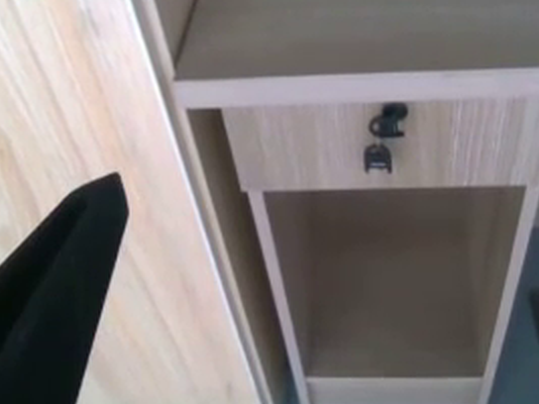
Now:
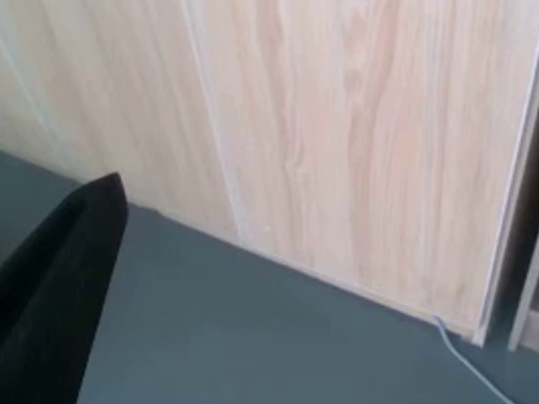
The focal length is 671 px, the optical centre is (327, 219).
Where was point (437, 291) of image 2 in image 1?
[206, 396]
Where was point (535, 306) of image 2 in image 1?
[310, 372]
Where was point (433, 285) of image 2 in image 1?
[199, 393]
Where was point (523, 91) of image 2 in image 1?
[188, 202]
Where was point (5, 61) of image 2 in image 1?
out of view
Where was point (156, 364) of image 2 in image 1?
out of view
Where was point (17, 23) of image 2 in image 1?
out of view
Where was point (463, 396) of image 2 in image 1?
out of view
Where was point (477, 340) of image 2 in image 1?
out of view
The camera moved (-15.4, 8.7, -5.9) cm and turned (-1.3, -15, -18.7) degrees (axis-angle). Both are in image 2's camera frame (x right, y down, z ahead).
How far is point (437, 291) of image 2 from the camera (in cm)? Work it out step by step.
Same point in image 1: (206, 396)
Lens distortion: small
With the camera's turn undone = (206, 396) rotated by (1.3, 15, 18.7) degrees = (334, 358)
Disparity in x = 334 − 437 = -103 px
Pixels from centre = 334 − 327 = 7 px
Depth = (focal length × move right − pixels from centre × move ahead) ÷ disparity = (671 × (-15.4) − 7 × (-5.9)) ÷ (-103) = (-10333.4 − (-41.3)) ÷ (-103) = -10292.1 ÷ (-103) = 99.9 cm
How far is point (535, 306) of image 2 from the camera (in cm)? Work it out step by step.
Same point in image 1: (310, 372)
Lens distortion: small
With the camera's turn undone = (310, 372) rotated by (1.3, 15, 18.7) degrees = (438, 374)
Disparity in x = 438 − 535 = -97 px
Pixels from centre = 438 − 327 = 111 px
Depth = (focal length × move right − pixels from centre × move ahead) ÷ disparity = (671 × (-15.4) − 111 × (-5.9)) ÷ (-97) = (-10333.4 − (-654.9)) ÷ (-97) = -9678.5 ÷ (-97) = 99.8 cm
